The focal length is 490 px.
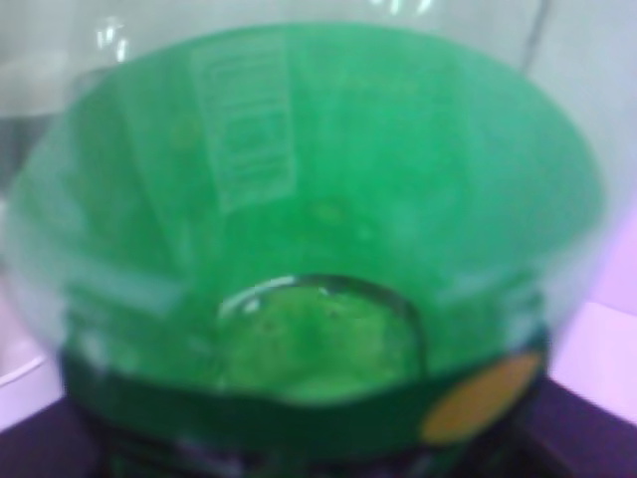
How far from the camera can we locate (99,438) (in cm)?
6.4

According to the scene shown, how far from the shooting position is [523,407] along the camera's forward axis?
7.2 cm

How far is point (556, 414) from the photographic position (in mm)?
68

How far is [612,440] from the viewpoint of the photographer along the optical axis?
0.06 metres

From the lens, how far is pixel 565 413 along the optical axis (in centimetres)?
6.8

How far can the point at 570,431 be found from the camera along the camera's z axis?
0.06 metres

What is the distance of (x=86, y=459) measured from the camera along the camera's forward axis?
0.190 feet

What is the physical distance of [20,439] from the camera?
0.06 metres
